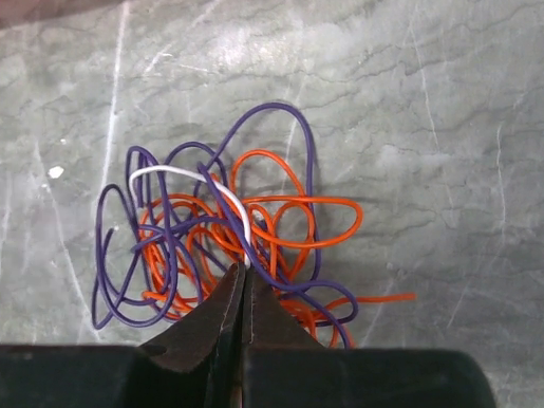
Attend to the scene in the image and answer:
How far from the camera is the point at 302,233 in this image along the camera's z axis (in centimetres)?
15.7

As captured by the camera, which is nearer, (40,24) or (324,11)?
(324,11)

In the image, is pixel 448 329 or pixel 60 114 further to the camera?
pixel 60 114

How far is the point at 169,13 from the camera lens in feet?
0.506

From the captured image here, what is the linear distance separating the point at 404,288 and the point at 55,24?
17.2 cm

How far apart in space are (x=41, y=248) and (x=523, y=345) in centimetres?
20.9

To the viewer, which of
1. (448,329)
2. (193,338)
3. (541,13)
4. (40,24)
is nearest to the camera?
(193,338)

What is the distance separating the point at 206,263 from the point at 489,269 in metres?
0.105

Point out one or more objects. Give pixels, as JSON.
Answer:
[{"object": "short white strand", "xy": [177, 170]}]

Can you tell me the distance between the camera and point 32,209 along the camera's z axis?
0.195 metres

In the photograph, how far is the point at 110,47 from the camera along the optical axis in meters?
0.164

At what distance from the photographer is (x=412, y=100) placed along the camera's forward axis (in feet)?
0.448

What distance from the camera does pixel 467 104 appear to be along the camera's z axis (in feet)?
0.434

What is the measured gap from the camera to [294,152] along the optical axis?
15.2cm

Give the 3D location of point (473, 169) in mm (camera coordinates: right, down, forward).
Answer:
(65, -11, 136)

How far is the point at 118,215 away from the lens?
0.180 m

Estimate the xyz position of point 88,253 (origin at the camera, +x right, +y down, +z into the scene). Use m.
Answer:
(-0.086, 0.023, 0.190)

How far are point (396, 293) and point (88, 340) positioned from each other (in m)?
0.152
